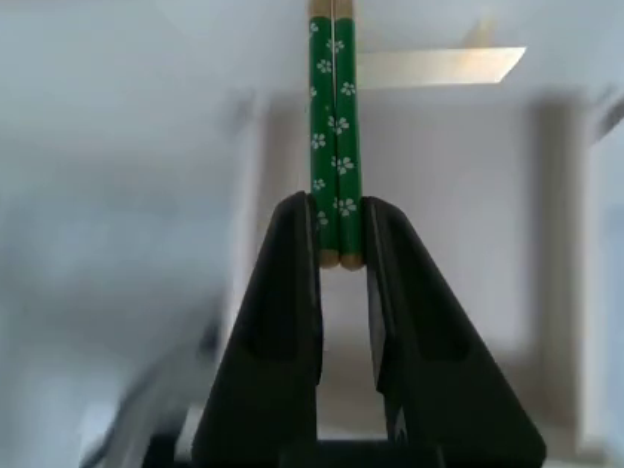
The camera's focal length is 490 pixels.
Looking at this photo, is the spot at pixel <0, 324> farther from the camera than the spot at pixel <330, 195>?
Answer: yes
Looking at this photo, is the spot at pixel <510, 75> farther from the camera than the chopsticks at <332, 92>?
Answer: yes
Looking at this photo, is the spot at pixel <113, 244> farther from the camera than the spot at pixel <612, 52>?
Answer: yes
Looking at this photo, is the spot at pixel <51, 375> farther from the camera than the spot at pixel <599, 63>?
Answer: yes
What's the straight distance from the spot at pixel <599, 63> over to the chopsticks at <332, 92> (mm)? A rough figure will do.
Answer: 320
